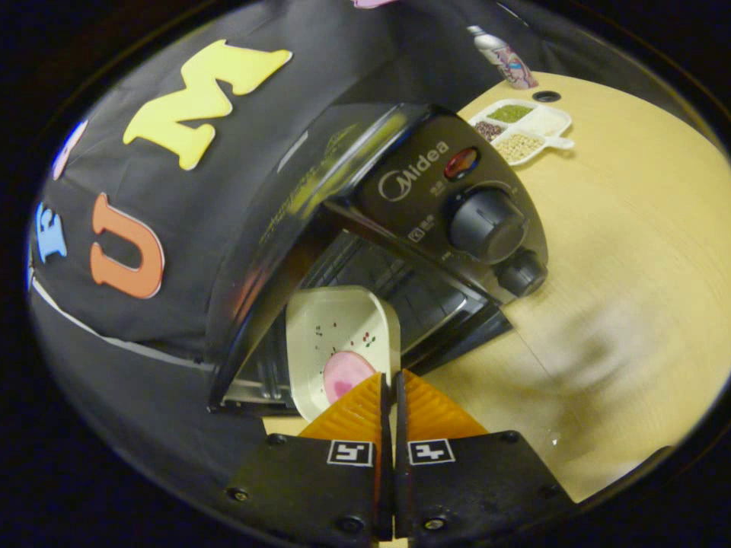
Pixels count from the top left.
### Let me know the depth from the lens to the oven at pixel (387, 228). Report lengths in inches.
~3.5 in

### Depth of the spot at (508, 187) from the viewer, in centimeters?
~8.9 cm

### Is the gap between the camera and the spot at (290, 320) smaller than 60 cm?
yes

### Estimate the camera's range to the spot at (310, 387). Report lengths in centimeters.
~22.2 cm

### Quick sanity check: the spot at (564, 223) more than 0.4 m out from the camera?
no

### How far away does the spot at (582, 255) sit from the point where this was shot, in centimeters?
~16.3 cm

